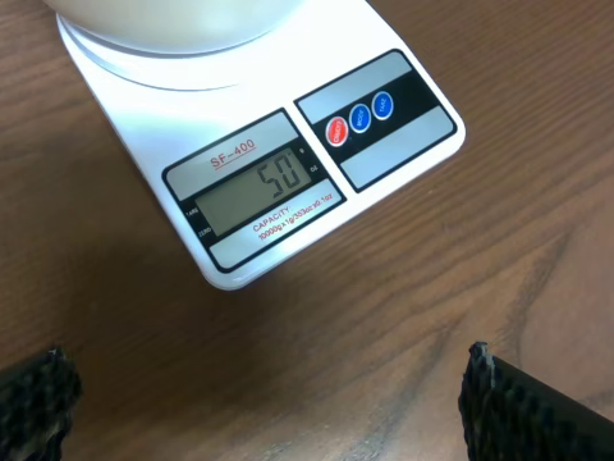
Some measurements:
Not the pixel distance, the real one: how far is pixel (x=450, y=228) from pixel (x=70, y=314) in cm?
18.4 cm
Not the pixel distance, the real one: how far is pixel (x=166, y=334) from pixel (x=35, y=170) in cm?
10.7 cm
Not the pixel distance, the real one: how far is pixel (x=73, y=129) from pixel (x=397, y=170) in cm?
16.5 cm
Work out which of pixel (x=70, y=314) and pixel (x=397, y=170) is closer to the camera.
pixel (x=70, y=314)
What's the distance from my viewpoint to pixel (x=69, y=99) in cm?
21.1 cm
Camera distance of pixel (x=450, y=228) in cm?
21.3 cm
